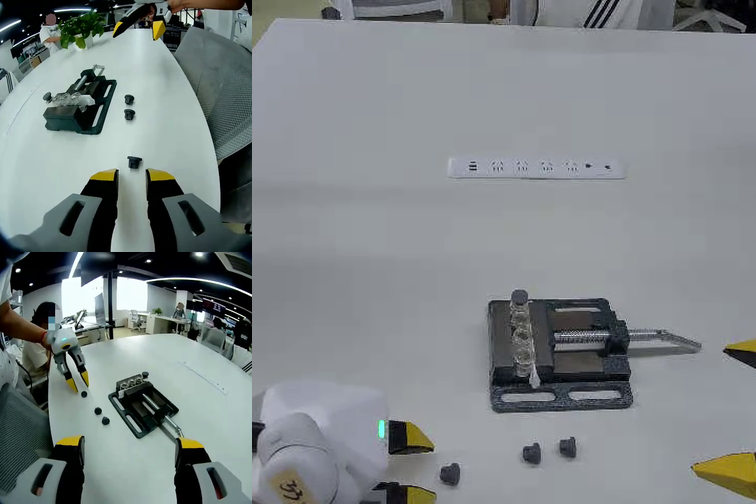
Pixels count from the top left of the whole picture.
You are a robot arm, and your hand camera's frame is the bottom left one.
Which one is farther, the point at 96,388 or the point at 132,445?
the point at 96,388

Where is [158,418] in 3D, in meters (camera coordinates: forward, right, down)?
(0.220, 0.070, 0.085)

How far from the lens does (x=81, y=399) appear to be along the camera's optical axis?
0.991 ft

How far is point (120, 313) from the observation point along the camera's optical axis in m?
4.271

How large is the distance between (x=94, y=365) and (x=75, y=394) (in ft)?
0.583

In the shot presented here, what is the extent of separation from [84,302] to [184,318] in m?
3.817

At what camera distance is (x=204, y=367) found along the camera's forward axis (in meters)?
0.490

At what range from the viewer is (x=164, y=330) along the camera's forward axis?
12.383 ft

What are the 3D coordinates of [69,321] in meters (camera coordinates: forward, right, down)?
(2.516, -1.539, -1.587)

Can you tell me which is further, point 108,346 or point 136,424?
point 108,346

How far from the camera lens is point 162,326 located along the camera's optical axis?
362.7 cm

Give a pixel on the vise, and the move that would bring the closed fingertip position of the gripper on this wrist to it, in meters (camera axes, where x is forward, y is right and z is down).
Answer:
(143, 402), offset (0.144, 0.037, -0.011)

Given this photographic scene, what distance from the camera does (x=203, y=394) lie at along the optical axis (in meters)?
0.321

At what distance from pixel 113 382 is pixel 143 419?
18.1 cm

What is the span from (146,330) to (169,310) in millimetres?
2427

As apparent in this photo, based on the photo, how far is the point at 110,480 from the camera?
0.446 ft

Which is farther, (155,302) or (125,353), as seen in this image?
(155,302)

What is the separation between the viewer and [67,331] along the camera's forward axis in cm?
24.0
